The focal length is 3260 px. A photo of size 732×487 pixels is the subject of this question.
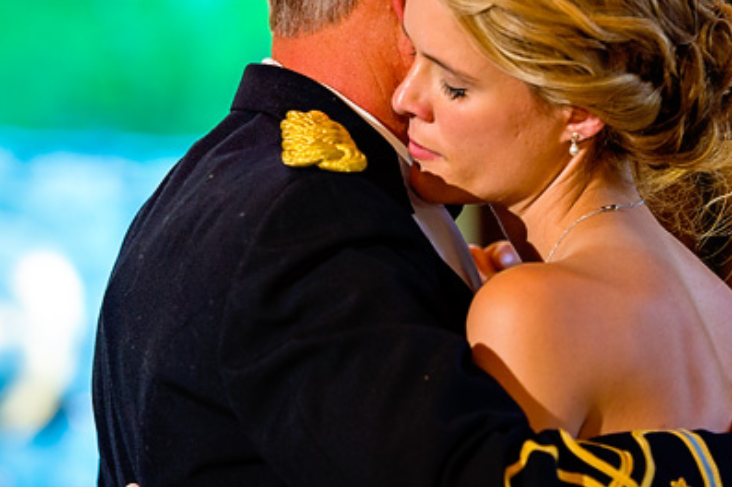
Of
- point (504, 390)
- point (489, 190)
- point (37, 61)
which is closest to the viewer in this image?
point (504, 390)

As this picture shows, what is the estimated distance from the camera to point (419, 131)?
9.56 ft

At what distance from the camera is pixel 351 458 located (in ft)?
7.81

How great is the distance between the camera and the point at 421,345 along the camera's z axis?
240cm

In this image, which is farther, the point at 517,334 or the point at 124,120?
the point at 124,120

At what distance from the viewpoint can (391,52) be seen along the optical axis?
308 cm

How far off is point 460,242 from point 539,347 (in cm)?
71

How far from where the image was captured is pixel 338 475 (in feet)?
7.87

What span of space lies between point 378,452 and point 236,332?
0.23 metres

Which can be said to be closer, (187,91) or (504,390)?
(504,390)

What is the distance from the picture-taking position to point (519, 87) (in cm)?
282

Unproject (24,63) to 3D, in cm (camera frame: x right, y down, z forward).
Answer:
(-100, -53, 956)

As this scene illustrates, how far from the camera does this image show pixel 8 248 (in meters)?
9.60

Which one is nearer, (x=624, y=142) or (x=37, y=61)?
(x=624, y=142)

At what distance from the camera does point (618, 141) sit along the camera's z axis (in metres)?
2.98

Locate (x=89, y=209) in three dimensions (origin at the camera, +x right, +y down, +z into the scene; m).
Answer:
(-0.81, -0.10, 9.63)

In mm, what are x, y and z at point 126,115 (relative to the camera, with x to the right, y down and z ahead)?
(-707, -378, 9645)

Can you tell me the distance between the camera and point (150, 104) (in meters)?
9.63

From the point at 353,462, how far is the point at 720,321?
2.41ft

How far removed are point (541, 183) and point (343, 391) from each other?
628 mm

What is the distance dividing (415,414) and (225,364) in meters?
0.26

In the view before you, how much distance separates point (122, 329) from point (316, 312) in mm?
502

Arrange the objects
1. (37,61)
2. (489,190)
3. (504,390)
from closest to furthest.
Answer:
1. (504,390)
2. (489,190)
3. (37,61)
